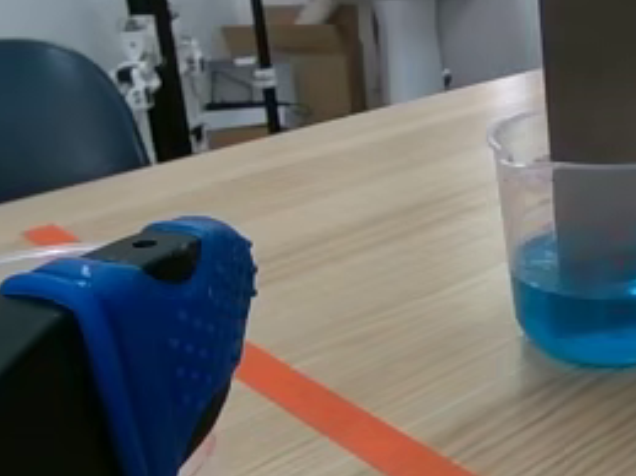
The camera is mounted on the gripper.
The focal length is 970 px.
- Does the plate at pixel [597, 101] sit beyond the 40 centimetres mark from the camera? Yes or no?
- No.
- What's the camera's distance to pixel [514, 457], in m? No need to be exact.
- 0.31 metres.
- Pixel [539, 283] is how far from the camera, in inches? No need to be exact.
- 14 inches.
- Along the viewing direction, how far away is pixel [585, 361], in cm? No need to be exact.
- 36 centimetres.
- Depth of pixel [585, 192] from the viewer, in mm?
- 329 millimetres.
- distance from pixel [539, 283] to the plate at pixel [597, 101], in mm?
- 71 millimetres.
